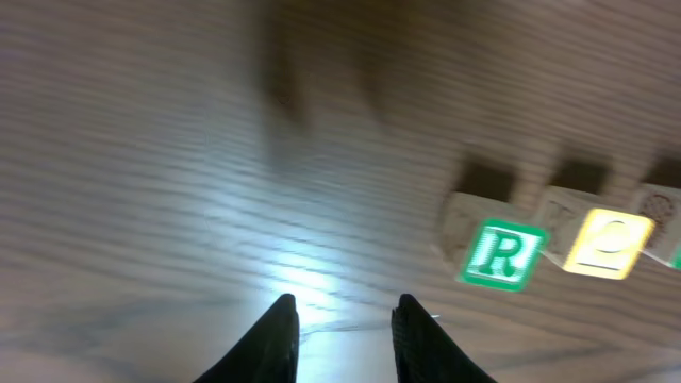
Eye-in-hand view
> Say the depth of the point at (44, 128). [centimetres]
13.2 centimetres.
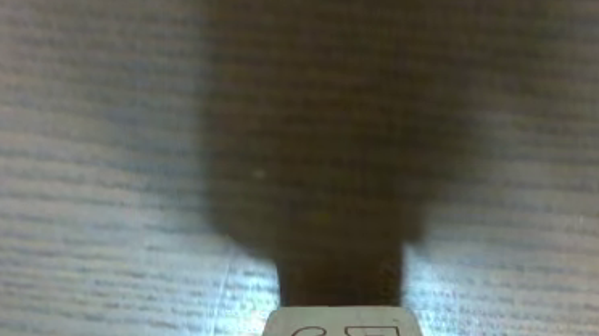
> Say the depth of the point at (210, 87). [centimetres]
10.8 centimetres.
